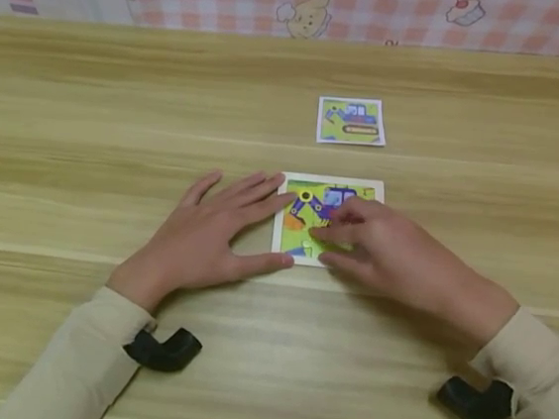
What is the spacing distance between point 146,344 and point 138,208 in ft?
0.511

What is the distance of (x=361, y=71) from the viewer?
600mm

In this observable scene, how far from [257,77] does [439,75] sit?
0.719 feet

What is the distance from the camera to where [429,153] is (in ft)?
1.817

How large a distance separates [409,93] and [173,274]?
0.362 meters

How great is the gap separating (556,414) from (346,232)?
198 millimetres

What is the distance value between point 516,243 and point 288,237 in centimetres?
22.3

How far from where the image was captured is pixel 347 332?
18.45 inches

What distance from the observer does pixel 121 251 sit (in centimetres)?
48.3

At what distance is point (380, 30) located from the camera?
23.72 inches

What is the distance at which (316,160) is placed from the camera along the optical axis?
0.543 m

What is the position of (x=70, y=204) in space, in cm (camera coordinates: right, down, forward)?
(-21.8, -0.5, 50.2)

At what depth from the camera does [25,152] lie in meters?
0.528

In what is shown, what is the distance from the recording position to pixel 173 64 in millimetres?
599

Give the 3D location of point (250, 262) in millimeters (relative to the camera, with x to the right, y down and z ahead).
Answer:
(-27, 54, 464)

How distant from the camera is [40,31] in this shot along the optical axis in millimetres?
607

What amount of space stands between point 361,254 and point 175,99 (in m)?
0.298

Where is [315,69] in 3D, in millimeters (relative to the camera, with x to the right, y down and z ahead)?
(44, -192, 601)
